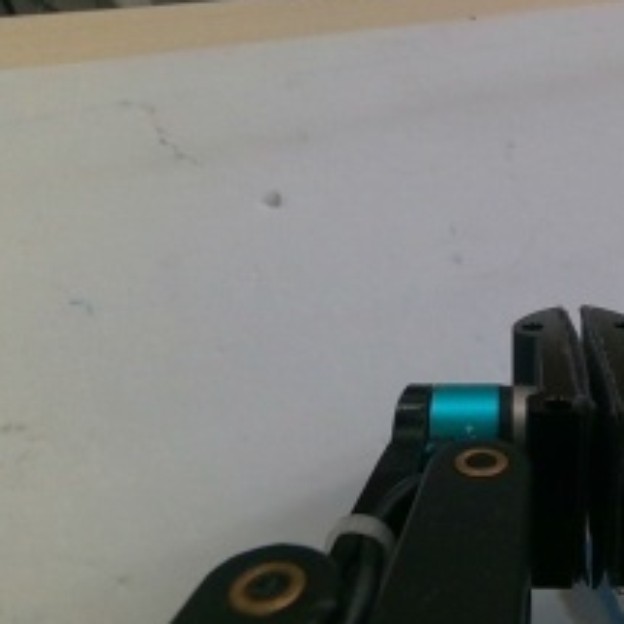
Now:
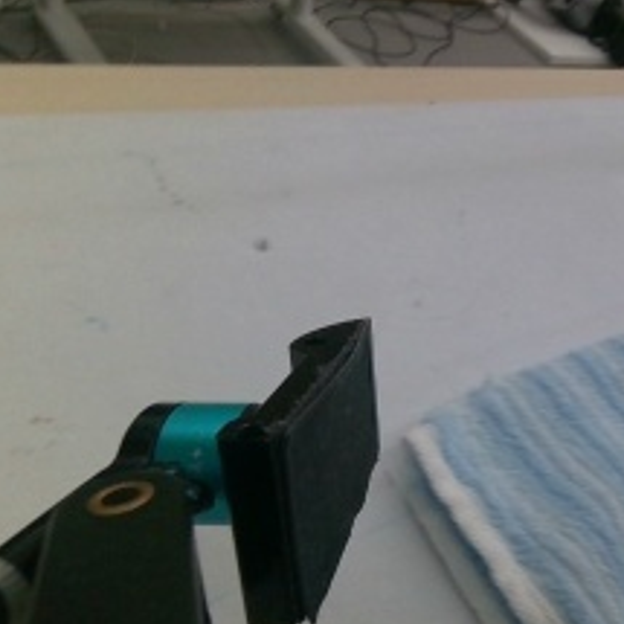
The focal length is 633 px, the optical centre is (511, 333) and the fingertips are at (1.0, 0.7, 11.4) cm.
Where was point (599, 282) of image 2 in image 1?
out of view
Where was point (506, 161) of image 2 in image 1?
[561, 79]
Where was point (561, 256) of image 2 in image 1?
out of view
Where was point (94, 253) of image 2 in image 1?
[83, 223]
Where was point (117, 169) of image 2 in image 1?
[114, 123]
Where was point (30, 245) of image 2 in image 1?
[12, 218]
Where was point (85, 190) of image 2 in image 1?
[76, 149]
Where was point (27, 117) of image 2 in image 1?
[16, 71]
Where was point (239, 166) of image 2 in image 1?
[250, 109]
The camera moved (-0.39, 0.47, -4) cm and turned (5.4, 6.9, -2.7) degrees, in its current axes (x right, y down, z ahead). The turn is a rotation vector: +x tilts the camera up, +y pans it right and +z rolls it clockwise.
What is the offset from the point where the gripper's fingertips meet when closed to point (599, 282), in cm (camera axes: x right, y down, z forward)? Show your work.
Match in image 1: out of view, so can't triangulate
Depth by eye: about 26.1 cm
Right of the camera = (x - centre x) * depth / focal length = (599 - 511) * 26.1 / 633 = 3.6 cm
Down from the camera = (y - centre y) * depth / focal length = (282 - 333) * 26.1 / 633 = -2.1 cm
From the fingertips = (right, down, depth) - fingertips = (3.6, -2.1, 26.1) - (1.0, 0.7, 11.4) = (2.6, -2.8, 14.7) cm
Is that point where the fingertips would close? no
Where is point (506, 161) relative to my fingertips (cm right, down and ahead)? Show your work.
Match in image 1: (561, 79)
Lens distortion: small, but the shift is too small to rely on once the turn is undone
Depth by eye: about 31.2 cm
Right of the camera = (x - centre x) * depth / focal length = (506 - 511) * 31.2 / 633 = -0.2 cm
Down from the camera = (y - centre y) * depth / focal length = (161 - 333) * 31.2 / 633 = -8.5 cm
From the fingertips = (right, down, depth) - fingertips = (-0.2, -8.5, 31.2) - (1.0, 0.7, 11.4) = (-1.2, -9.2, 19.8) cm
Is that point where the fingertips would close? no
